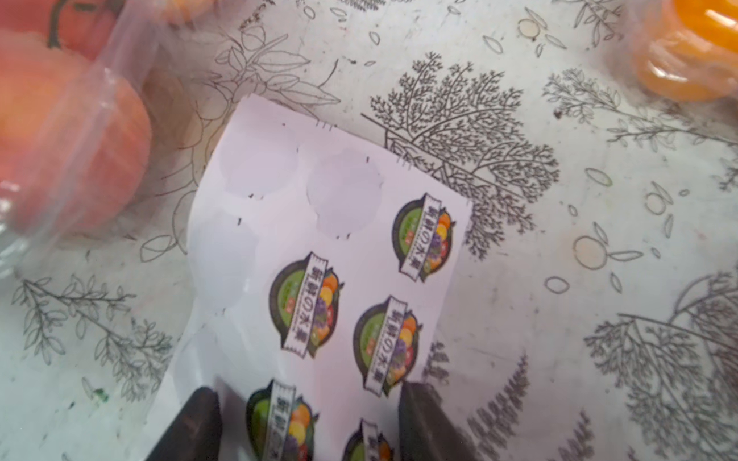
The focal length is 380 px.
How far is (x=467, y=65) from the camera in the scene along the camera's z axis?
0.132 meters

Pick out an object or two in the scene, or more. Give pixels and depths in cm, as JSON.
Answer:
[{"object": "sticker sheet", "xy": [330, 244], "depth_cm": 9.6}, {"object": "counter", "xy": [537, 273], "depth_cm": 11.9}]

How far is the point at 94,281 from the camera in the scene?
10.0cm

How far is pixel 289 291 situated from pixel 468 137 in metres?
0.073

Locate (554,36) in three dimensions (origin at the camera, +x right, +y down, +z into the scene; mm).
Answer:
(62, -63, 138)

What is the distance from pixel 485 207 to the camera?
12.1cm

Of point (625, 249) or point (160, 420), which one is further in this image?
point (625, 249)

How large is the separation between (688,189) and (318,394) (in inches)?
4.85

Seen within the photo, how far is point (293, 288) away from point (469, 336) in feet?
0.168

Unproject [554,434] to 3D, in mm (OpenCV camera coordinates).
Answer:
(45, 47, 110)

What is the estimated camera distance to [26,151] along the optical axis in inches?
2.42

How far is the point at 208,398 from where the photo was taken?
0.268 feet

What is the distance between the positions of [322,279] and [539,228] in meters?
0.068

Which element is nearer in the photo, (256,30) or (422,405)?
(422,405)

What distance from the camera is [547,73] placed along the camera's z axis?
0.135 meters

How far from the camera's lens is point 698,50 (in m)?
0.109

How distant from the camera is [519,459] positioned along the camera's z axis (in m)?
0.108
